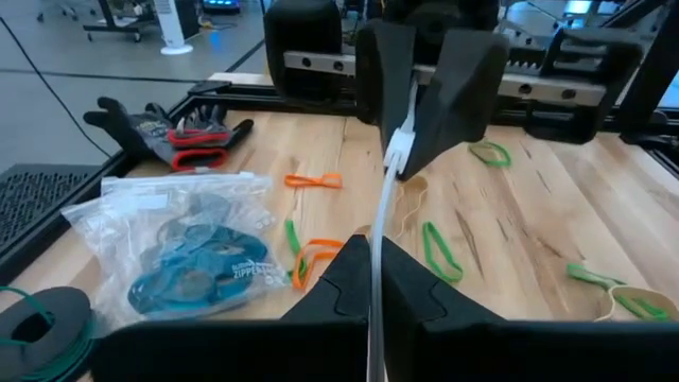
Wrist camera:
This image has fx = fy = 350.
remaining TCP advance to the dark spool @ (42, 325) (mm)? Just the number.
Answer: 103
How far must the end effector travel sideways and vertically to aim directly at the dark spool @ (42, 325) (mm)? Just the number. Use signs: + is right and down.
Answer: [-229, 119]
In this image, how far are the gripper's fingertips from the black-and-red glove @ (170, 134) (mm)? Just the number.
Answer: 394
